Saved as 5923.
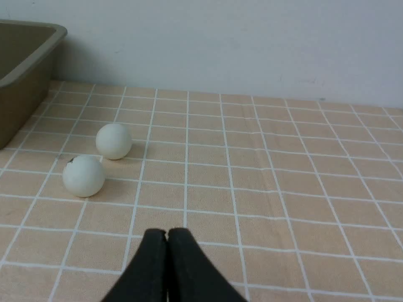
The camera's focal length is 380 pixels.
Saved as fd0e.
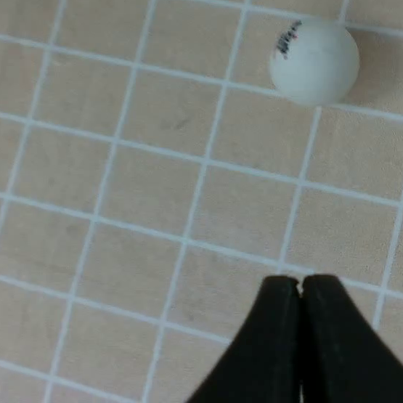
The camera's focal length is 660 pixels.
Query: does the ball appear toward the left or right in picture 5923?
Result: Left.
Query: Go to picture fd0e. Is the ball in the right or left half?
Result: Right.
